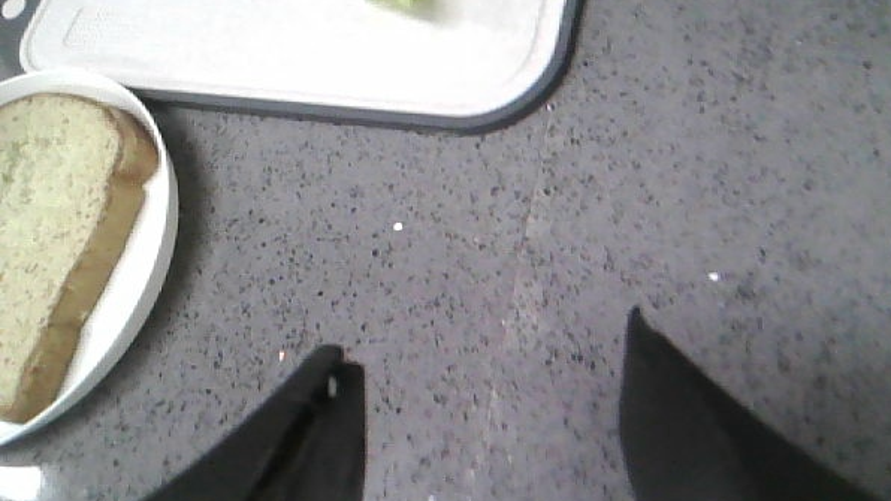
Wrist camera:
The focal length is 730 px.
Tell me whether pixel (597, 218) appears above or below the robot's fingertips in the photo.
Above.

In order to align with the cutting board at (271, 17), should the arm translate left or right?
Left.

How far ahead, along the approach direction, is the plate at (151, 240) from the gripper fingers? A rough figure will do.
Approximately 8 inches.

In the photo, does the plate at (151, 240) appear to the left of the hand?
Yes.

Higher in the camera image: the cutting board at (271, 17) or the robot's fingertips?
The cutting board at (271, 17).

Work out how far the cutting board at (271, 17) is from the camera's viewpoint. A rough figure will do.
Approximately 15 inches.

